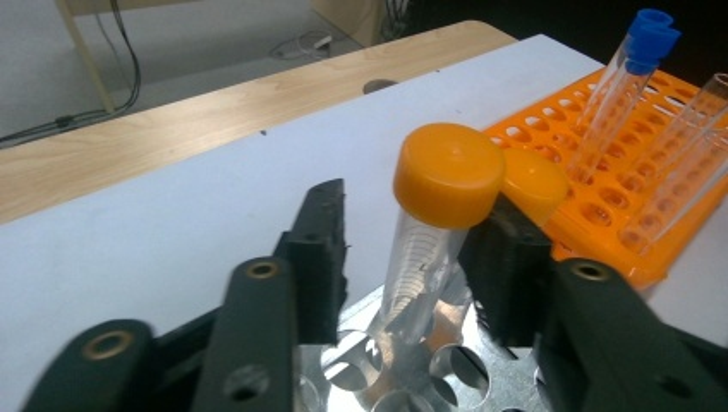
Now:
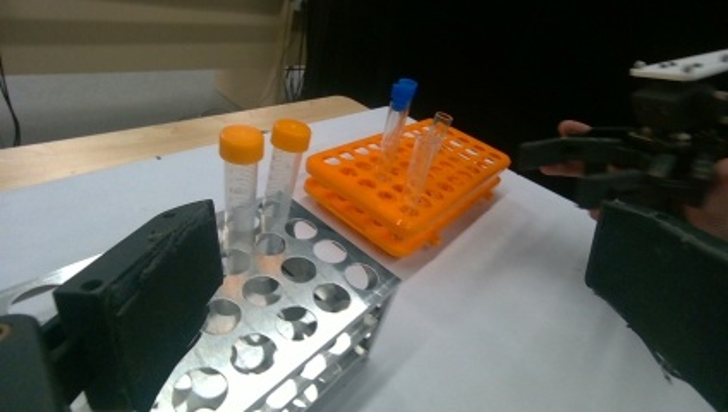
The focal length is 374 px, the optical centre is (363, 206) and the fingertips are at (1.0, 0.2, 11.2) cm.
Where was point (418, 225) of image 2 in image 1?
[654, 272]
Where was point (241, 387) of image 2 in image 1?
out of view
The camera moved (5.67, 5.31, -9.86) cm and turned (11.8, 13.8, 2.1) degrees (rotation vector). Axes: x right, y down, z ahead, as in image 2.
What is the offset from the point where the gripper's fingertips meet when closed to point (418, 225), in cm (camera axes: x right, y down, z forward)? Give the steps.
Same point in image 1: (654, 272)
Lens distortion: small
Without the rotation = (654, 272) rotated by (-11.8, -13.8, -2.1) degrees = (544, 332)
Disparity in x = 544 − 418 = 126 px
Pixels from centre = 544 − 363 = 181 px
Depth = (focal length × move right − pixels from centre × move ahead) ÷ disparity = (374 × 5.67 − 181 × (-9.86)) ÷ 126 = (2120.58 − (-1784.66)) ÷ 126 = 3905.24 ÷ 126 = 31.0 cm
Right of the camera = (x − centre x) × depth ÷ focal length = (418 − 363) × 31.0 ÷ 374 = 4.6 cm
Down from the camera = (y − centre y) × depth ÷ focal length = (225 − 206) × 31.0 ÷ 374 = 1.6 cm
From the fingertips = (right, down, depth) − fingertips = (4.6, 1.6, 31.0) − (1.0, 0.2, 11.2) = (3.6, 1.4, 19.8) cm
Would closing now pinch that exact spot? no
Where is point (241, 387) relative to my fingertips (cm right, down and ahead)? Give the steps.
Same point in image 1: out of view, so can't triangulate
Depth ≈ 13.8 cm
Right of the camera = (x − centre x) × depth ÷ focal length = (241 − 363) × 13.8 ÷ 374 = -4.5 cm
Down from the camera = (y − centre y) × depth ÷ focal length = (387 − 206) × 13.8 ÷ 374 = 6.7 cm
From the fingertips = (right, down, depth) − fingertips = (-4.5, 6.7, 13.8) − (1.0, 0.2, 11.2) = (-5.5, 6.5, 2.6) cm
Would closing now pinch that exact spot? no
